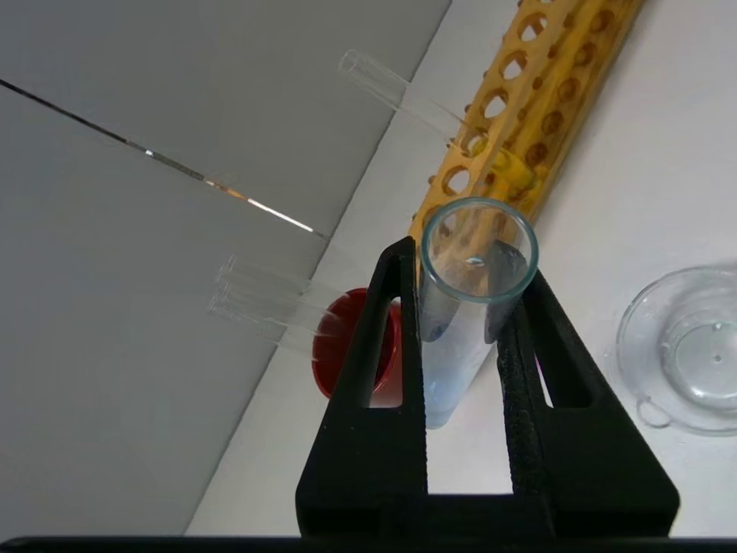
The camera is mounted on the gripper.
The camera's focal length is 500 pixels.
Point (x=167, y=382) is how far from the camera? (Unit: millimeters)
492 mm
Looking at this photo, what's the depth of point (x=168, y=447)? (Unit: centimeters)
51.9 cm
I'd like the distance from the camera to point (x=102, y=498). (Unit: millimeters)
496 mm
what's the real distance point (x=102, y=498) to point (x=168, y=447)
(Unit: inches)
2.8 in
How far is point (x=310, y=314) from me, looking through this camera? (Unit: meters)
0.527 m
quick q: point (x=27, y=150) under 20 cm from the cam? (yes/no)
no
